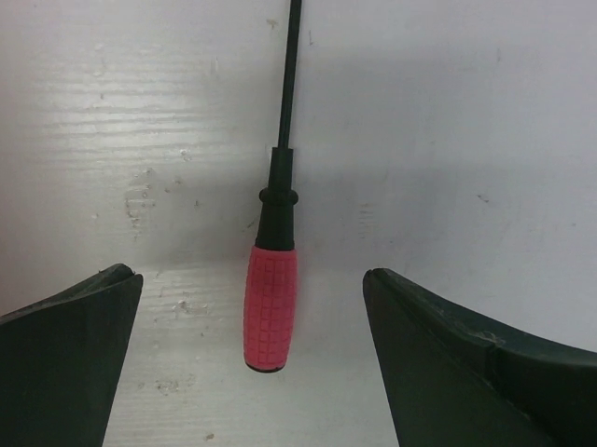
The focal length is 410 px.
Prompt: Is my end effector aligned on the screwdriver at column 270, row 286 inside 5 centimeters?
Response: Yes

